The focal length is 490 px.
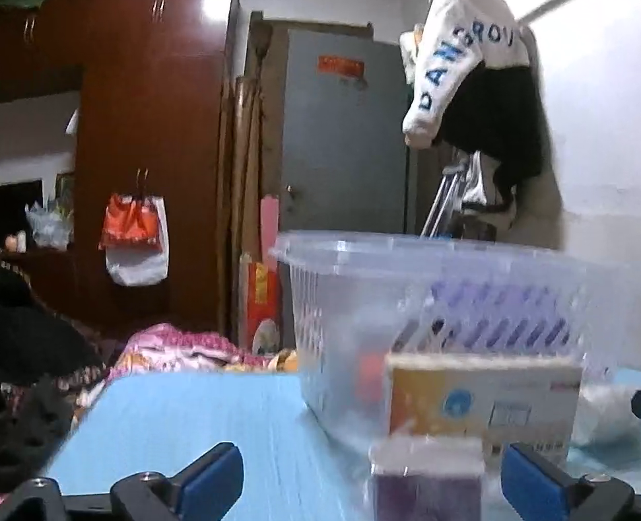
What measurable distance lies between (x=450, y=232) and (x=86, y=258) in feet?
6.018

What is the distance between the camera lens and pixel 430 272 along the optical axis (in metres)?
0.268

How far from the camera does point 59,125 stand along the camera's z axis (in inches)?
109.02

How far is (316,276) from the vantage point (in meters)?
0.292

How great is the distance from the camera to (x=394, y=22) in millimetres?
3042

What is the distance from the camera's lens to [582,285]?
0.299 meters

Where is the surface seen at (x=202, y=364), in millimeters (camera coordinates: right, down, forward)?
(-311, 265, 1245)

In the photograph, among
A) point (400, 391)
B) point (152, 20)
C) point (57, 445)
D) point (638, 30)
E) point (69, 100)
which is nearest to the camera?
point (400, 391)

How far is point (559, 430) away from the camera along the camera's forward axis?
265 mm

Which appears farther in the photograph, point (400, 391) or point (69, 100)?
point (69, 100)

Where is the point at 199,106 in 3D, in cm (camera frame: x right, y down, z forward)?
(-63.7, -81.2, 243.4)

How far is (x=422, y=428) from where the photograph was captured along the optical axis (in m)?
0.257

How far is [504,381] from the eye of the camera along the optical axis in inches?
10.21

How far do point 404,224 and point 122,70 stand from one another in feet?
6.176

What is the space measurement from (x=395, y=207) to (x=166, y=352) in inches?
78.16

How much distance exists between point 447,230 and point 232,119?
4.682 feet

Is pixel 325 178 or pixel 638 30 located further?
pixel 325 178

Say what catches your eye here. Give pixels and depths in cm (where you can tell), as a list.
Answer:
- clear plastic basket [438,293]
- blue tabletop [253,438]: 31.2 cm
- small purple box [428,514]: 15.3 cm
